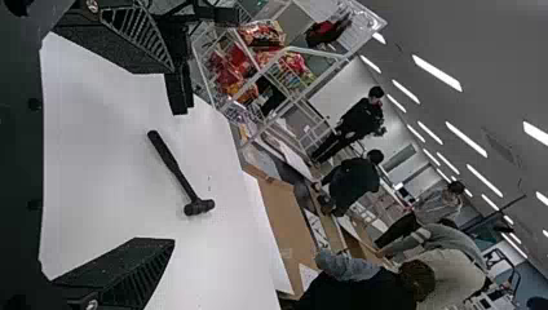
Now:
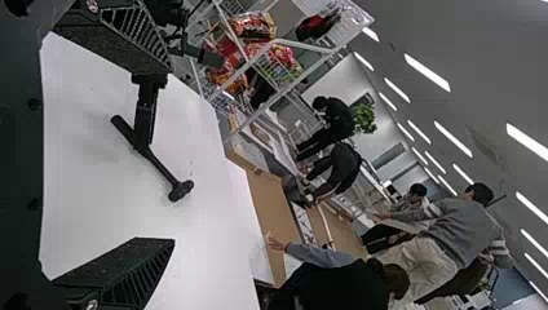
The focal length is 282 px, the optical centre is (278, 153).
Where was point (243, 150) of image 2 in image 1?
[254, 159]
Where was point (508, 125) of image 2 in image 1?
[525, 124]
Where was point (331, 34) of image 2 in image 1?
[342, 39]
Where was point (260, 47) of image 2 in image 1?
[271, 55]
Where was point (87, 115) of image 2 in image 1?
[104, 134]
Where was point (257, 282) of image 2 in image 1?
[278, 292]
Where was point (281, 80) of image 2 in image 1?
[293, 88]
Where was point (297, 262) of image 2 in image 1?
[314, 272]
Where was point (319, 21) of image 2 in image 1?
[330, 26]
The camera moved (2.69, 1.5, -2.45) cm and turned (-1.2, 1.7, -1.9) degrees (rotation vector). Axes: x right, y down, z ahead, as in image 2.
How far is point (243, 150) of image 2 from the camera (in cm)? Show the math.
Same point in image 1: (254, 159)
Lens distortion: small
With the camera's turn undone = (254, 159) rotated by (1.2, -1.7, 1.9) degrees = (245, 152)
Shift in x = 245 - 243 = 2 px, too small to triangulate
Depth ≈ 286.5 cm
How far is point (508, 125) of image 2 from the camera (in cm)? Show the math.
Same point in image 1: (525, 124)
Lens distortion: small
With the camera's turn undone = (525, 124) rotated by (1.2, -1.7, 1.9) degrees = (512, 127)
Shift in x = 512 - 508 = 4 px, too small to triangulate
Depth ≈ 371.9 cm
